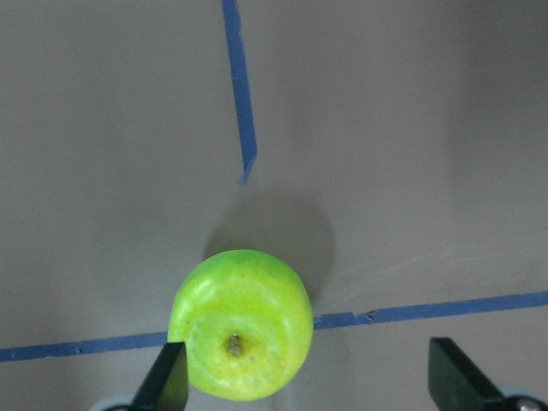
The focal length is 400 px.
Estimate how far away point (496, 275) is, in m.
0.26
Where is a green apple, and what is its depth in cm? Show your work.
Location: (242, 317)
Edge pixels: (172, 310), (311, 338)
Size in the image = √((311 - 172)² + (338 - 310)²) = 142 px
Actual size ≈ 7.7 cm
Depth = focal length × actual size / size in the image = 400 × 7.7 / 142 = 21.7 cm
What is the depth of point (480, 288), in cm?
26.0
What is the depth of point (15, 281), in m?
0.27
